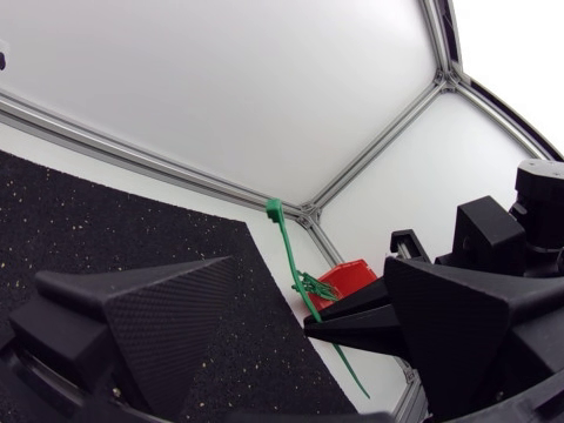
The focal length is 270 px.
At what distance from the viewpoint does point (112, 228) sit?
34.3cm

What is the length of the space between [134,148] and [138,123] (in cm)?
5.0

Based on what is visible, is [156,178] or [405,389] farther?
[405,389]

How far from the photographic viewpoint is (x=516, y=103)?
1.667ft

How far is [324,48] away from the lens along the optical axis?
0.514 m

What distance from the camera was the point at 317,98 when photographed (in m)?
0.624

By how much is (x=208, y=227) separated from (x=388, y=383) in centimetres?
60.3

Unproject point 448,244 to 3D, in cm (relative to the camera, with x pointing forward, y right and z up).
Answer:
(69.2, 50.0, -11.1)

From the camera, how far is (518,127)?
0.558m

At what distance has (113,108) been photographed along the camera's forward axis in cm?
40.4

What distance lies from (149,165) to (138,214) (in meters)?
0.139

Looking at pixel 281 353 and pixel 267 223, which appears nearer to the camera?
pixel 281 353

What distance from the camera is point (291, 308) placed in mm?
555

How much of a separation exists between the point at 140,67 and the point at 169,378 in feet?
1.588

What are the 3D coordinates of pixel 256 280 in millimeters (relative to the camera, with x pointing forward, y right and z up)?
(525, -52, -139)

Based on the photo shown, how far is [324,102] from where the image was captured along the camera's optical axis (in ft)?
2.119
